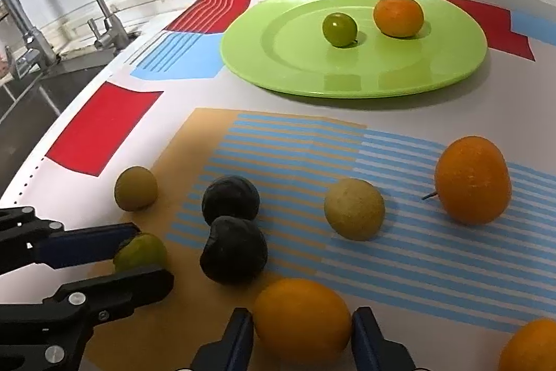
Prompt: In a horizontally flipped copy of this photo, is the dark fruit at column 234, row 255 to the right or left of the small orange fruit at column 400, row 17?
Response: right

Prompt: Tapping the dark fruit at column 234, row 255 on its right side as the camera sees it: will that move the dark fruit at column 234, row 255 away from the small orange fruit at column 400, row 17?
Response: yes

